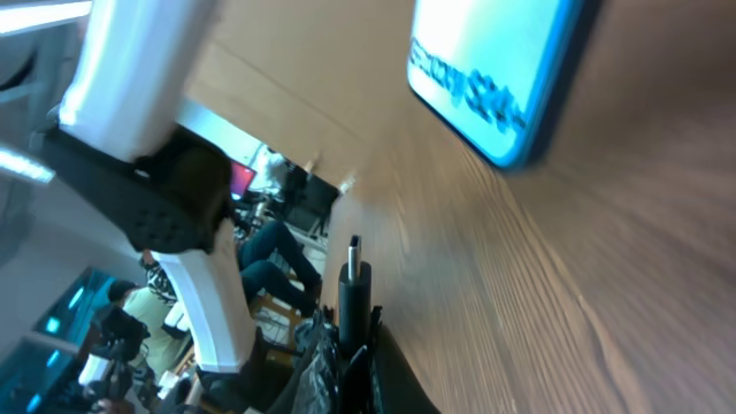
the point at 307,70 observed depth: 81.7 cm.
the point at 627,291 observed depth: 23.5 cm.
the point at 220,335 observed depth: 41.0 cm.
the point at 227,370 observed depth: 44.3 cm.
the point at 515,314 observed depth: 30.1 cm.
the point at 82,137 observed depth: 26.0 cm.
